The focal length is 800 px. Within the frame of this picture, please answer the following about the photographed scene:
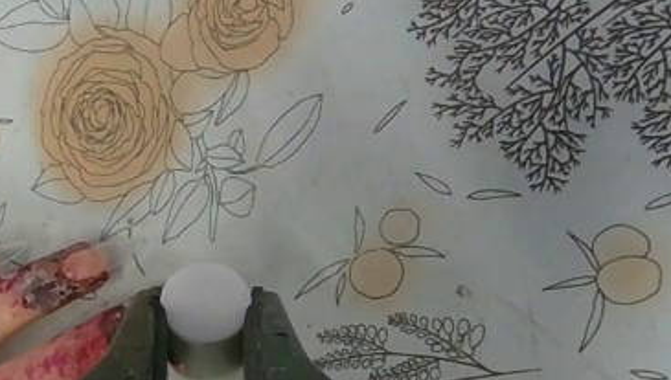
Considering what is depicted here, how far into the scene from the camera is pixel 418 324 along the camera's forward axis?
0.550ft

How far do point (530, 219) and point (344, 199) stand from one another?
38mm

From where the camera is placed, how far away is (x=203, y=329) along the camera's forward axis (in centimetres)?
13.0

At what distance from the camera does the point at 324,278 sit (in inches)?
6.85

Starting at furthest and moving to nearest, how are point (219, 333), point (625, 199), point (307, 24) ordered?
point (307, 24) → point (625, 199) → point (219, 333)

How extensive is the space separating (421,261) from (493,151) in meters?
0.026

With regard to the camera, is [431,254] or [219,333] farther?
[431,254]

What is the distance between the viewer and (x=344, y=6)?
0.177m

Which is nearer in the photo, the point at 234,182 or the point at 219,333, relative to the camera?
the point at 219,333

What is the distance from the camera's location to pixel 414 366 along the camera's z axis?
167 millimetres

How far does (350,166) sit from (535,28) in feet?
0.150

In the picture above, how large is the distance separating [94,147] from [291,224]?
56 millimetres

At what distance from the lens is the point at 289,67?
0.590ft

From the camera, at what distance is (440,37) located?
0.171m

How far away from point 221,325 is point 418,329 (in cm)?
5.2

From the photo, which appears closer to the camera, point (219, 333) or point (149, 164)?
point (219, 333)

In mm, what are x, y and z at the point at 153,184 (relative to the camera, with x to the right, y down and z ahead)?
(-44, -1, 187)

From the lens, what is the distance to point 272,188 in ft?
0.586

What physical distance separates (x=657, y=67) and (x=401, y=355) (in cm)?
7.4

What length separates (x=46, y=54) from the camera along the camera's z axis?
0.652ft

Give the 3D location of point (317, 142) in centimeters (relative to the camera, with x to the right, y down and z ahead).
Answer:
(-0.5, -1.0, 17.7)

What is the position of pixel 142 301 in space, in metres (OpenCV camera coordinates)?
(-0.033, 0.019, 0.132)

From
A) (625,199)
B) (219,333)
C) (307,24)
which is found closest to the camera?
(219,333)
